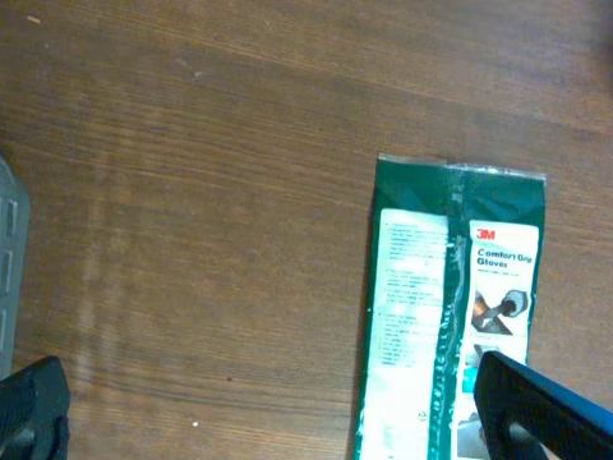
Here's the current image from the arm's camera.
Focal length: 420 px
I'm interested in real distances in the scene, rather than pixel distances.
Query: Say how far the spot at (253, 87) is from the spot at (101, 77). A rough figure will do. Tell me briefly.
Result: 12 centimetres or so.
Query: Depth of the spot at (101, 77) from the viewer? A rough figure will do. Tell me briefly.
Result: Its depth is about 30 centimetres.
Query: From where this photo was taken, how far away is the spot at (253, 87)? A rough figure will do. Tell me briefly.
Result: The camera is 32 centimetres from the spot at (253, 87).
